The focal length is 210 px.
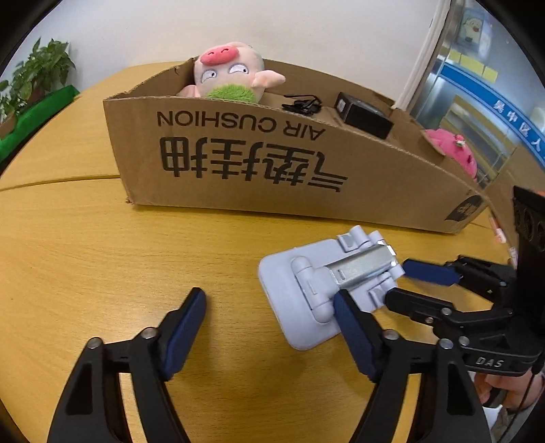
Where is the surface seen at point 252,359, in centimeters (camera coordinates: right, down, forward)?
(-1.0, 7.3, 10.7)

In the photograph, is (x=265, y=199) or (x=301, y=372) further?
(x=265, y=199)

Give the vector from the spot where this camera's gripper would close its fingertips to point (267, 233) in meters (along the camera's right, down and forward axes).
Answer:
(-0.002, -0.035, 0.032)

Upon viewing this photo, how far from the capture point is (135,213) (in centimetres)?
14.6

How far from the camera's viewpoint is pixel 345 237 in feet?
0.517

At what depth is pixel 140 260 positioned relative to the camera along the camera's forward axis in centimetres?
12.6

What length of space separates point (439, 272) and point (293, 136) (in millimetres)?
165

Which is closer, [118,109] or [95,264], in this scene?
[118,109]

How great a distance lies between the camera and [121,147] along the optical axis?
101mm

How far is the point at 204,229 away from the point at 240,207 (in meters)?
0.033

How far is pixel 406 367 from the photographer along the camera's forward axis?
0.171ft

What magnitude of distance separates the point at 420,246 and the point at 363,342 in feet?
0.615

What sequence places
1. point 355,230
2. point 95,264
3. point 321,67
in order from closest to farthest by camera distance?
point 95,264, point 355,230, point 321,67

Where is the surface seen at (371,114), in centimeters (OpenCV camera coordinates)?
(19.2, -22.3, 31.4)

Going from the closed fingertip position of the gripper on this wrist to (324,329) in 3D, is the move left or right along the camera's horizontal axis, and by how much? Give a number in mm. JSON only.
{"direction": "right", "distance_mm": 33}

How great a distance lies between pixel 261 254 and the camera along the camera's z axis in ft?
0.495

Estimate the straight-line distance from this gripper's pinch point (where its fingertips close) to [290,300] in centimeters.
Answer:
1.7

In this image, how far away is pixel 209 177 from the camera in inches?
5.24

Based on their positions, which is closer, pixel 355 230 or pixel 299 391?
pixel 299 391

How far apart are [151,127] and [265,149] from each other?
71 mm

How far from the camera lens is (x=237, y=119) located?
102 millimetres

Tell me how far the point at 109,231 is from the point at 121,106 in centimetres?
9.6

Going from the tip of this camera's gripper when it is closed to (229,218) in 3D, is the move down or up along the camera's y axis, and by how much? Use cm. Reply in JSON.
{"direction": "up", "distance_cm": 4.6}

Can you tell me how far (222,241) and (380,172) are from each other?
0.424 feet

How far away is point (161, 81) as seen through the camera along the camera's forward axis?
0.455 feet

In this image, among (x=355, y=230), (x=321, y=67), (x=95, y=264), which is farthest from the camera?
(x=321, y=67)

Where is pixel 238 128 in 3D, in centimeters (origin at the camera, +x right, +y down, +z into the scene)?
(-1.7, -5.9, 10.7)
